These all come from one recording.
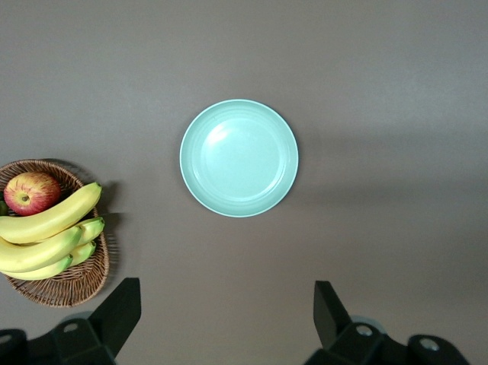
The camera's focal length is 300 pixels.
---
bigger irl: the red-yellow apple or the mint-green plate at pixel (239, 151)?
mint-green plate
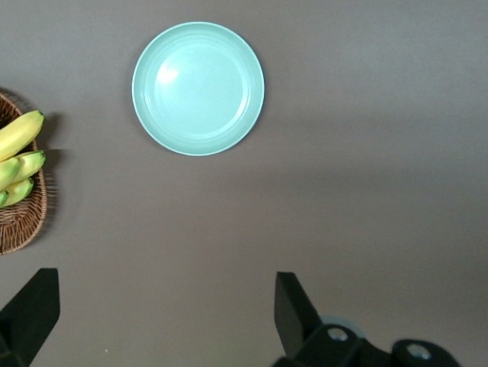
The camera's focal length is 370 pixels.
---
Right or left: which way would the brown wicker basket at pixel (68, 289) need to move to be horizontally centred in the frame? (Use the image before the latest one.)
right
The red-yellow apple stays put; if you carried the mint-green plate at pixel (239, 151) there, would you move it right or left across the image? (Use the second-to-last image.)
left
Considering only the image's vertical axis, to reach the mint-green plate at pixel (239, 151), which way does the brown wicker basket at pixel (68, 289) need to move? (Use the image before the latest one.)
up
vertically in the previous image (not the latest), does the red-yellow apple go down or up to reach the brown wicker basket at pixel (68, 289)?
down
